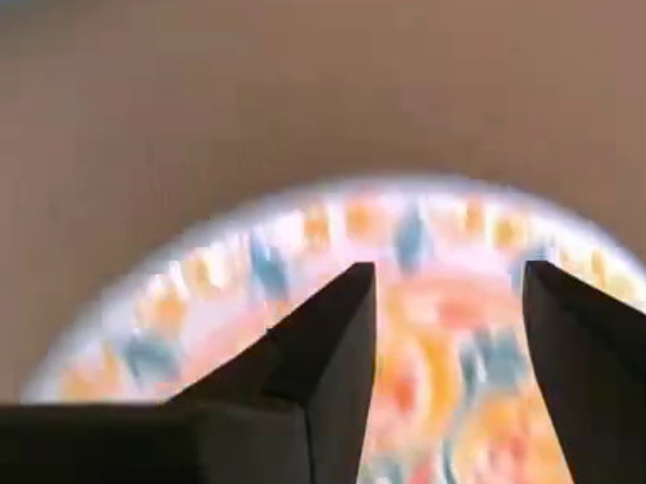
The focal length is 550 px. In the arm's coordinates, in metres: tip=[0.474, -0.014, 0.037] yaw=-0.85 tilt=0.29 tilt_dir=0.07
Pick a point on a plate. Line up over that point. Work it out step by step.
Plate: pixel (450, 232)
Spot straight below the gripper: (417, 255)
Gap right in the picture ≈ 0.009 m
Gap up in the picture ≈ 0.006 m
Picture right, in the arm's axes = (cos(yaw), sin(yaw)) = (cos(-0.85), sin(-0.85)) = (0.660, -0.751)
Picture up, in the arm's axes = (-sin(yaw), cos(yaw)) = (0.751, 0.660)
Move = gap right × picture right + gap up × picture up = 0.009 × (0.660, -0.751) + 0.006 × (0.751, 0.660) = (0.010, -0.003) m
Target = tip + move = (0.474, -0.014) + (0.010, -0.003) = (0.484, -0.017) m
Length of the move = √(0.010² + (-0.003)²) = 0.010 m
Lined up before moving (within 0.02 m)? 0.010 < 0.02, so yes
